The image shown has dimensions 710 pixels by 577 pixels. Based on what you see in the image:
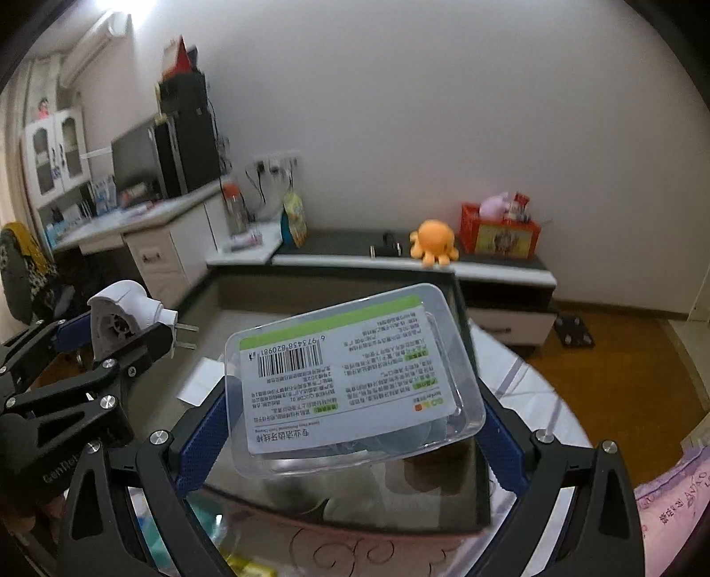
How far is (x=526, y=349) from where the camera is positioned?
109.6cm

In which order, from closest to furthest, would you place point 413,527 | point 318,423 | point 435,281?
1. point 318,423
2. point 413,527
3. point 435,281

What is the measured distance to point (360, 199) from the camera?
119.0 centimetres

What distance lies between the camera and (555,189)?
3.137ft

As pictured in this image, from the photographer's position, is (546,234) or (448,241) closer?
(448,241)

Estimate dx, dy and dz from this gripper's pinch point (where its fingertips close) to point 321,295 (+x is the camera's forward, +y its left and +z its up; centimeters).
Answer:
(16.9, 3.1, 4.6)

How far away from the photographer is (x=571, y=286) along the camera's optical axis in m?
1.233

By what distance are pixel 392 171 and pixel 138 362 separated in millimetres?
1198

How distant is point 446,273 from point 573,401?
1142mm

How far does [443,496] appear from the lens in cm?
14.0

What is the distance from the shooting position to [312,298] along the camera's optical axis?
11.85 inches

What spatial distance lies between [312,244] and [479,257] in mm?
707

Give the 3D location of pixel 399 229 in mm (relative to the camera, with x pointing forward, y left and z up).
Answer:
(1253, -236, 354)

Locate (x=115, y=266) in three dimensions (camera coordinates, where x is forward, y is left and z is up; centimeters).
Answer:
(174.8, 206.8, 33.9)

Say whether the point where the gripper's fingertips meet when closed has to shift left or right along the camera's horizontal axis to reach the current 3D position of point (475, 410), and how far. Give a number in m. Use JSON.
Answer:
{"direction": "right", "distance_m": 0.040}

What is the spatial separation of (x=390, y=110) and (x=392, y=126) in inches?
2.93

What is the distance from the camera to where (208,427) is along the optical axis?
0.255 feet

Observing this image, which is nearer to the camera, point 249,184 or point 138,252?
point 138,252

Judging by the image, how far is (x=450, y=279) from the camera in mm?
261

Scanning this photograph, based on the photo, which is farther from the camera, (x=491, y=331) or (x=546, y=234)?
(x=546, y=234)

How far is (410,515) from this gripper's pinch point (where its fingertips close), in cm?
10.5

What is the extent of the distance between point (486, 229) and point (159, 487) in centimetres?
114.2

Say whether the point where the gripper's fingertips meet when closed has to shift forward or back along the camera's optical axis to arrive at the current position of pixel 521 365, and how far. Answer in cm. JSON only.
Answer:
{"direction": "forward", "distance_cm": 9.3}

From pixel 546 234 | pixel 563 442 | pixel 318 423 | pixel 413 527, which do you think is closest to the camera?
pixel 318 423

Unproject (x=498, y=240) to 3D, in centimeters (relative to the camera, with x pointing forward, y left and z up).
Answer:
(97.4, -60.6, 25.8)

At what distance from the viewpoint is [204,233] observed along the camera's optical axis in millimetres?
1036
